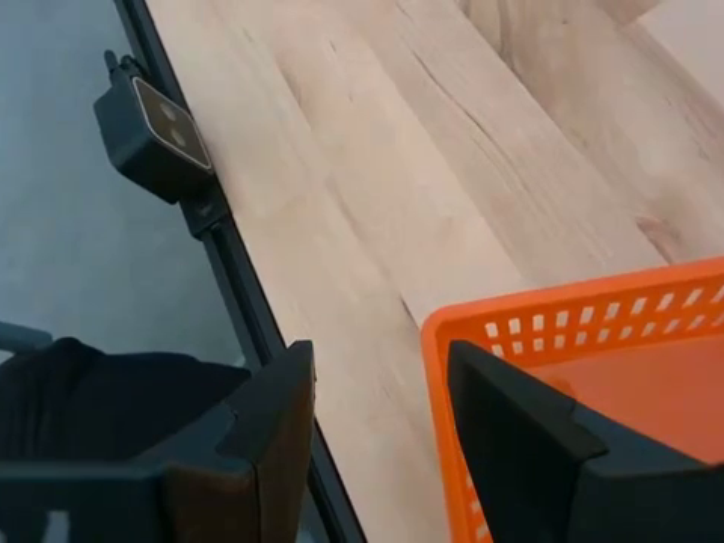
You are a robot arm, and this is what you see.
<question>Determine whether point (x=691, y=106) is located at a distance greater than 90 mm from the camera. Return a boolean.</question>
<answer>True</answer>
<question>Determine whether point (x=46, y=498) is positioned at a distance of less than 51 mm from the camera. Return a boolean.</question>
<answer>True</answer>
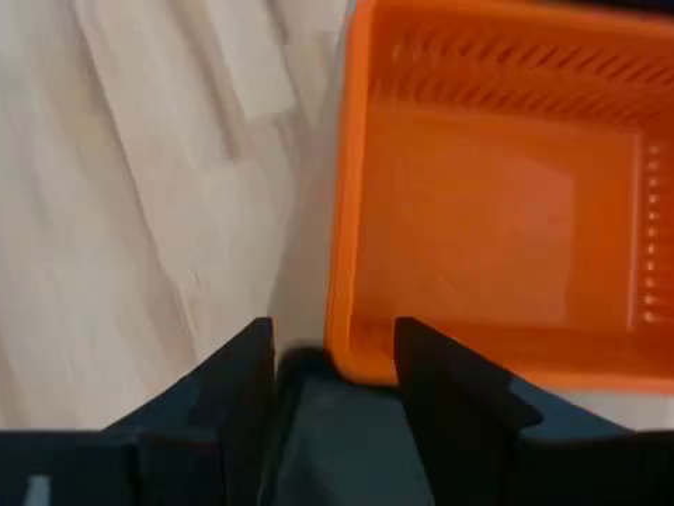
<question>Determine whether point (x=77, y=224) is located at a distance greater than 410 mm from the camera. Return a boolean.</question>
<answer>False</answer>
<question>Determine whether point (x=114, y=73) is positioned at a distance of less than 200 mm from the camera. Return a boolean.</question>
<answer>False</answer>
